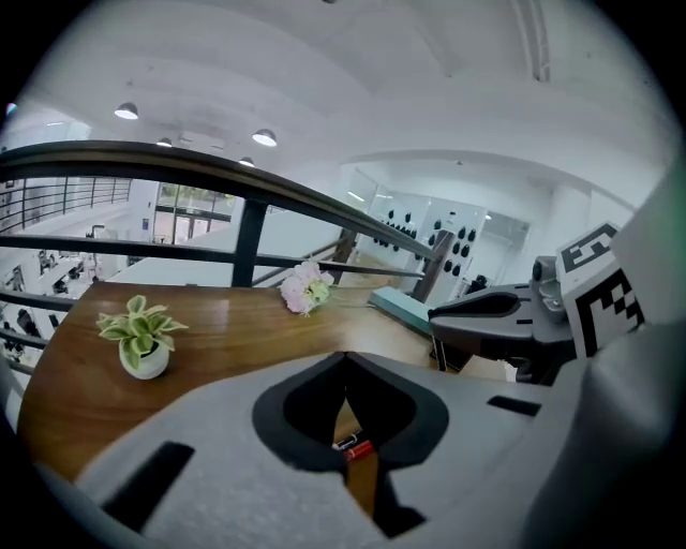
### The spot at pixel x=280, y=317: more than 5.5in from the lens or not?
yes

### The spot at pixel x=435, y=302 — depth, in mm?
3136mm

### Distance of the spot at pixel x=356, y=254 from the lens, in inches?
165.6in

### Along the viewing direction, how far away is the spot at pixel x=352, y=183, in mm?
3474mm

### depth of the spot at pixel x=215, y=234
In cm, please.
142.9cm

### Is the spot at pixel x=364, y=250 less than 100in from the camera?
no

